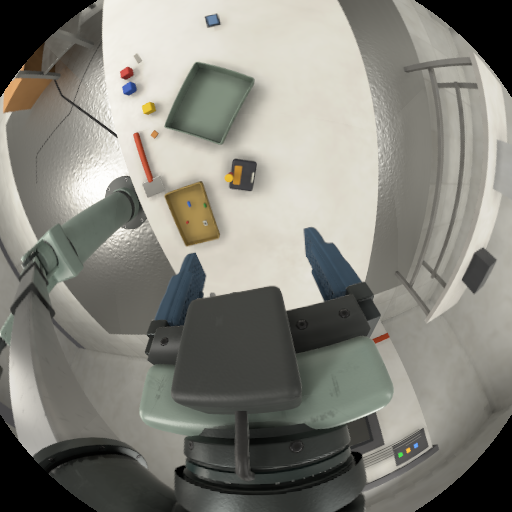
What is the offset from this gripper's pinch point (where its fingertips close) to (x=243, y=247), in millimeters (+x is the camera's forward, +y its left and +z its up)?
(501, 42, 29)

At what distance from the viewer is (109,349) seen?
112.52 inches

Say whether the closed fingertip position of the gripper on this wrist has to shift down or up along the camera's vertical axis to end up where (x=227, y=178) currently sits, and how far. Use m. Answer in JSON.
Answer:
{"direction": "up", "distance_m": 0.187}

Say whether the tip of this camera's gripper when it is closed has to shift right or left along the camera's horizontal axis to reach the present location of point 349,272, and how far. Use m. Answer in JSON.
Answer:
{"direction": "right", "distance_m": 0.057}

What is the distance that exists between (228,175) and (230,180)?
0.01 metres

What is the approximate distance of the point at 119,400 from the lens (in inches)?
80.61

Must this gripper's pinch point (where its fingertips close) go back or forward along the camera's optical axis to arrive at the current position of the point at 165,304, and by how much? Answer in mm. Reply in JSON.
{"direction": "back", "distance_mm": 55}

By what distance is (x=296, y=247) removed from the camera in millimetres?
673

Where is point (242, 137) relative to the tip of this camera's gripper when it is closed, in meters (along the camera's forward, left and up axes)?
(0.290, 0.035, 0.341)

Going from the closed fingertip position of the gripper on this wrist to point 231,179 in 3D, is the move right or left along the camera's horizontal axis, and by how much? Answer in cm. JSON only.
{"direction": "left", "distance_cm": 5.6}

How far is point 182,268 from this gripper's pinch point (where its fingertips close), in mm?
60

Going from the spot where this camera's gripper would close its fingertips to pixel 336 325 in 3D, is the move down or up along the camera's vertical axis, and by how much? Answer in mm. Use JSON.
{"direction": "down", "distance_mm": 28}

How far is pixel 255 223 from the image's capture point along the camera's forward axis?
60.9cm

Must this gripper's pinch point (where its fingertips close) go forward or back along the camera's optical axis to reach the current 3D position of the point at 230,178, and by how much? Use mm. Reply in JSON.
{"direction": "forward", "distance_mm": 255}

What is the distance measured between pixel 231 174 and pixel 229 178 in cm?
2.8

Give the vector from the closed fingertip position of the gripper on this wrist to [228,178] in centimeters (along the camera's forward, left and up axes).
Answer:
(25.5, 6.3, 18.7)

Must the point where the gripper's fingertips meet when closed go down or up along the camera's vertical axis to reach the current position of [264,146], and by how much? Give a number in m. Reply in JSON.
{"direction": "up", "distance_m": 0.320}

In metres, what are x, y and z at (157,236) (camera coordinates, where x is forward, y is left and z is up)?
(0.607, 0.368, 0.073)

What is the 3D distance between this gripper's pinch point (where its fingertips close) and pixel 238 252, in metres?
0.52
